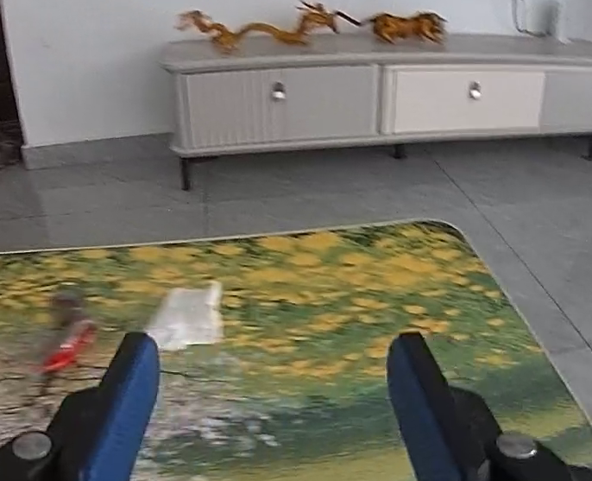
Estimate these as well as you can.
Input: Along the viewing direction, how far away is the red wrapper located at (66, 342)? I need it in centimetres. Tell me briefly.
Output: Roughly 37.9 cm.
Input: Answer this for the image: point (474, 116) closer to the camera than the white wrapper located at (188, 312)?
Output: no
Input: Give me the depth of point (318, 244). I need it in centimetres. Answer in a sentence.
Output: I'd estimate 52.8 cm.
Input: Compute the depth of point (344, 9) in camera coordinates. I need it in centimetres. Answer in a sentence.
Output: That's 165.6 cm.
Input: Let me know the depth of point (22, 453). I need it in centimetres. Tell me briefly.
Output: 7.2 cm, roughly.
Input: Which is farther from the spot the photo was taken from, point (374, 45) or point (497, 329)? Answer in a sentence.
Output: Point (374, 45) is further.
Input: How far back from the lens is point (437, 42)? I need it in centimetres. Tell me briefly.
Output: Close to 161.5 cm.
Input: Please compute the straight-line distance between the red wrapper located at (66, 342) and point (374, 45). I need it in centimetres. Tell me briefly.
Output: Around 143.0 cm.
